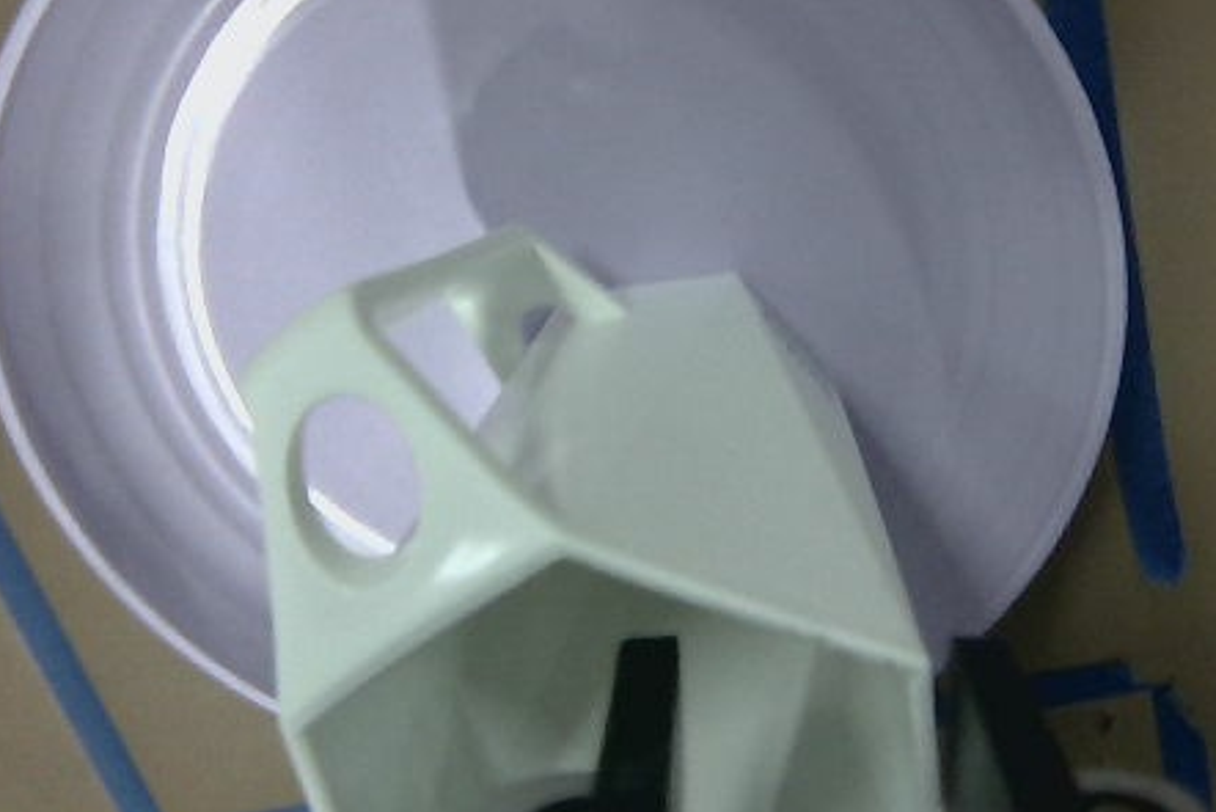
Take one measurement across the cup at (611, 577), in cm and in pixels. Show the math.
True size ~ 7.7 cm
Edges: (273, 615), (891, 547)
Size in pixels = sqrt((891 - 273)**2 + (615 - 547)**2) = 622 px
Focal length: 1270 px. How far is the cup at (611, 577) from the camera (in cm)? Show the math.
Distance = focal length * true size / size in pixels = 1270 * 7.7 / 622 = 15.7 cm
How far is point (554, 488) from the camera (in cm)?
14.9
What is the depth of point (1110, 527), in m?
0.262
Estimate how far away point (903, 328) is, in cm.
23.9
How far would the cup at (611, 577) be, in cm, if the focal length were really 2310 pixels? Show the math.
Distance = focal length * true size / size in pixels = 2310 * 7.7 / 622 = 28.6 cm
